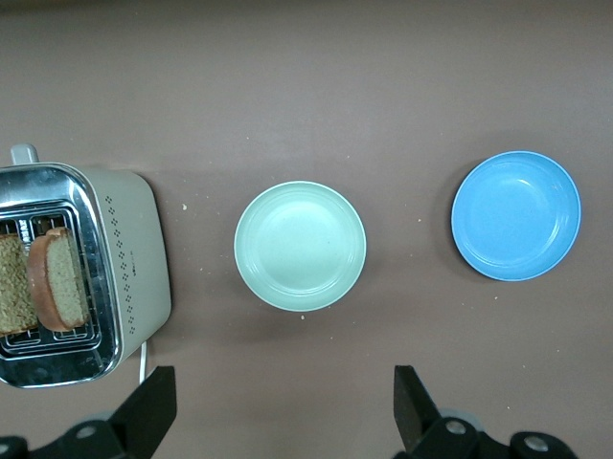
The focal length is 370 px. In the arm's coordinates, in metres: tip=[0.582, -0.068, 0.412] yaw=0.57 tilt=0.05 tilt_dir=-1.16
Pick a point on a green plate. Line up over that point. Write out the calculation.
Green plate: at (301, 238)
Going straight down, the gripper lands at: (305, 237)
Gap right in the picture ≈ -0.006 m
Gap up in the picture ≈ -0.001 m
Picture right, in the arm's axes = (cos(yaw), sin(yaw)) = (cos(0.57), sin(0.57)) = (0.842, 0.540)
Picture up, in the arm's axes = (-sin(yaw), cos(yaw)) = (-0.540, 0.842)
Move = gap right × picture right + gap up × picture up = -0.006 × (0.842, 0.540) + (-0.001) × (-0.540, 0.842) = (-0.005, -0.004) m
New position = tip + move = (0.582, -0.068) + (-0.005, -0.004) = (0.577, -0.072) m
Length of the move = √((-0.005)² + (-0.004)²) = 0.006 m
Lined up before the move (within 0.02 m)? 0.006 < 0.02, so yes
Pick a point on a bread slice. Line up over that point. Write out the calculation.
Bread slice: at (54, 267)
Going straight down, the gripper lands at: (305, 237)
Gap right in the picture ≈ -0.247 m
Gap up in the picture ≈ 0.005 m, after correcting for the viewing angle (in raw pixels, the point is below the landing spot)
Picture right, in the arm's axes = (cos(yaw), sin(yaw)) = (cos(0.57), sin(0.57)) = (0.842, 0.540)
Picture up, in the arm's axes = (-sin(yaw), cos(yaw)) = (-0.540, 0.842)
Move = gap right × picture right + gap up × picture up = -0.247 × (0.842, 0.540) + 0.005 × (-0.540, 0.842) = (-0.211, -0.129) m
New position = tip + move = (0.582, -0.068) + (-0.211, -0.129) = (0.371, -0.197) m
Length of the move = √((-0.211)² + (-0.129)²) = 0.247 m
Lined up before the move (within 0.02 m)? 0.247 ≥ 0.02, so no
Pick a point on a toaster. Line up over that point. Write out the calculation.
Toaster: at (107, 207)
Going straight down, the gripper lands at: (305, 237)
Gap right in the picture ≈ -0.222 m
Gap up in the picture ≈ 0.060 m
Picture right, in the arm's axes = (cos(yaw), sin(yaw)) = (cos(0.57), sin(0.57)) = (0.842, 0.540)
Picture up, in the arm's axes = (-sin(yaw), cos(yaw)) = (-0.540, 0.842)
Move = gap right × picture right + gap up × picture up = -0.222 × (0.842, 0.540) + 0.060 × (-0.540, 0.842) = (-0.219, -0.069) m
New position = tip + move = (0.582, -0.068) + (-0.219, -0.069) = (0.363, -0.137) m
Length of the move = √((-0.219)² + (-0.069)²) = 0.230 m
Lined up before the move (within 0.02 m)? 0.230 ≥ 0.02, so no
